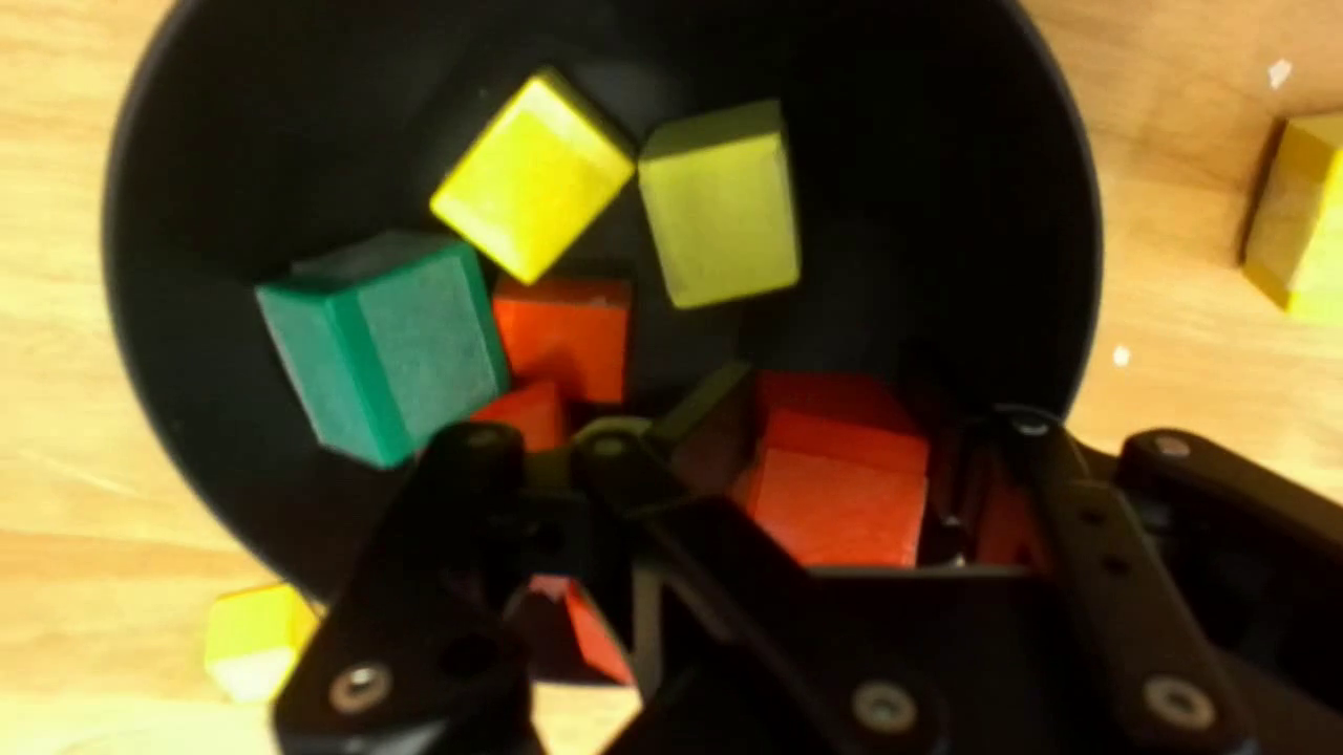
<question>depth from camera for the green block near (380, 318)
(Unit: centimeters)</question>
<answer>~15.2 cm</answer>
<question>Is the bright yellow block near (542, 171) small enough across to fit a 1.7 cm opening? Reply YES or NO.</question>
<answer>NO</answer>
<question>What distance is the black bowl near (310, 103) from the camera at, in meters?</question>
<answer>~0.150 m</answer>
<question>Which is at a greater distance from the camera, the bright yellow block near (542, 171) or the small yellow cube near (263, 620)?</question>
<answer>the small yellow cube</answer>
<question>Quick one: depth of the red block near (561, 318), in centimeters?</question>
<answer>~17.9 cm</answer>
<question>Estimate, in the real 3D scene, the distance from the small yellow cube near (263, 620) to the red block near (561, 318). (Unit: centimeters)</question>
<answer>~13.9 cm</answer>
